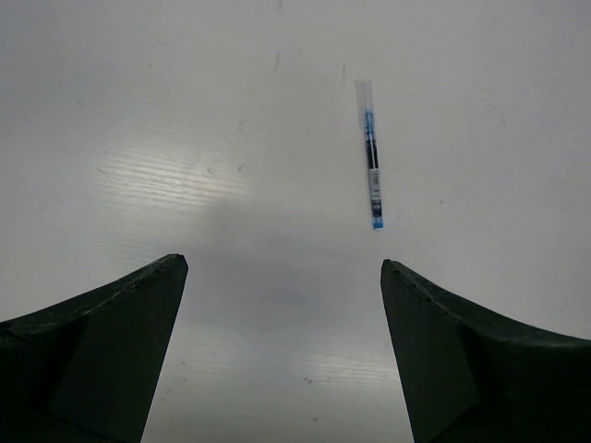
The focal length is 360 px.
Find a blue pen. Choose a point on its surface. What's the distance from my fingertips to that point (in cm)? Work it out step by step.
Where the fingertips would meet: pixel (280, 265), depth ≈ 14.9 cm
Blue pen: pixel (364, 87), depth ≈ 34.6 cm
Ahead = object depth - fingertip depth = 34.6 - 14.9 = 19.7 cm
Right of the fingertips ≈ 7.2 cm
Down from the fingertips ≈ -14.9 cm
Straight-line distance = sqrt(ahead^2 + right^2 + down^2) = sqrt(19.7^2 + 7.2^2 + (-14.9)^2) = 25.7 cm
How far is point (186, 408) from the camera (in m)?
0.327
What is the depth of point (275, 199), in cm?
33.5
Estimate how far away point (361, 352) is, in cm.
36.0
